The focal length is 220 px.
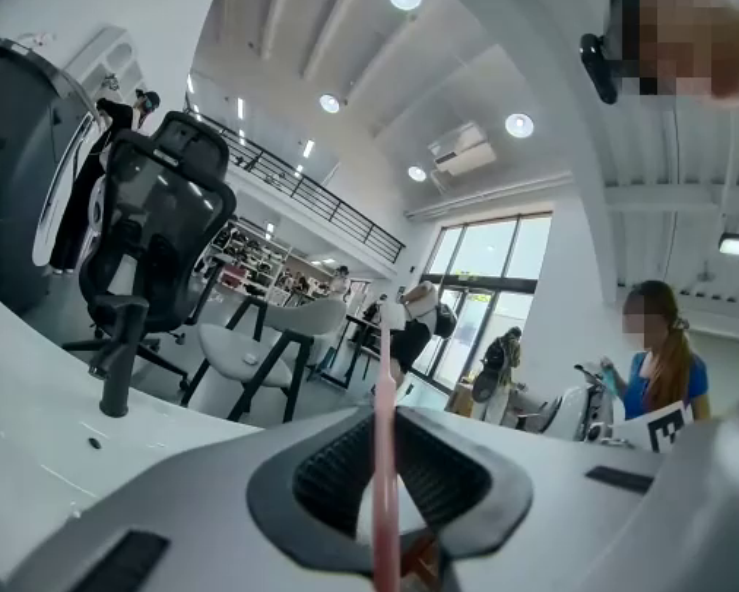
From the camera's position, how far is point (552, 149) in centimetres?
310.1

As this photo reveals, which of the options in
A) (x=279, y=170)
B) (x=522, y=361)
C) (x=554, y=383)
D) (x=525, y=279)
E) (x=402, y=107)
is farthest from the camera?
(x=279, y=170)

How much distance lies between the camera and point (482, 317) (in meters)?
4.22

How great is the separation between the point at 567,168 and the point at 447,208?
3.06 m

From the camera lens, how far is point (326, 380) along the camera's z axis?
2164 millimetres

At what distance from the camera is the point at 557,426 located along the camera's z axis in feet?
1.94

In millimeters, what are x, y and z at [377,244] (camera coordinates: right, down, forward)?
(226, -1502, 6347)

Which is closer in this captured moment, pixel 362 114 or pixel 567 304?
pixel 567 304

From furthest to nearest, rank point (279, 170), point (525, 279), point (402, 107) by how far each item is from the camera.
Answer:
point (279, 170)
point (402, 107)
point (525, 279)

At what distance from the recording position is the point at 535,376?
8.599 feet

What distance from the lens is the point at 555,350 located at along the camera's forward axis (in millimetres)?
2530

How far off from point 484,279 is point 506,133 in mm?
3232

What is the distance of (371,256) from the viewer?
6.12 meters

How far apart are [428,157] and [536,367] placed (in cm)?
554.7

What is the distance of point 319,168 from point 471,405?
6861 millimetres

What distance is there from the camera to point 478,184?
485.8cm

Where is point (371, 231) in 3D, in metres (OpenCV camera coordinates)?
(0.052, -1.870, 6.254)

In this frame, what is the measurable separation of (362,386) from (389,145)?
6.11 m

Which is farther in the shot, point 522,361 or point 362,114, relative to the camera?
point 362,114

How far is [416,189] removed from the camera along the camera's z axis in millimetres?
6189

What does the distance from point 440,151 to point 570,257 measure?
3561mm

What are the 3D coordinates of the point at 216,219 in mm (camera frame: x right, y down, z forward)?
(-518, -257, 650)

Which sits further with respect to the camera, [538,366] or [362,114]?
[362,114]
